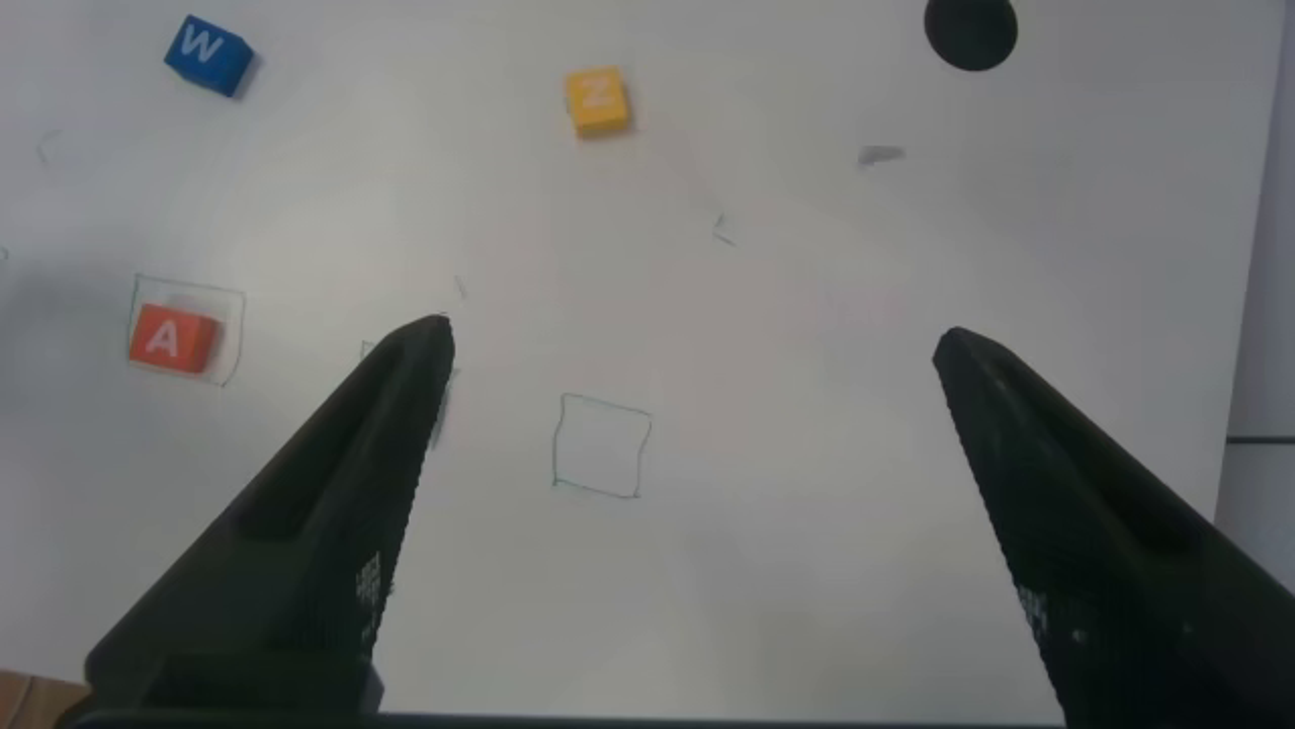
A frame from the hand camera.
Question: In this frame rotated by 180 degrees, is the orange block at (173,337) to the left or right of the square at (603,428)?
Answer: Right.

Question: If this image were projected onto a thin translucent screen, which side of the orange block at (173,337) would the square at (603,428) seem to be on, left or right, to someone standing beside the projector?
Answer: Right.

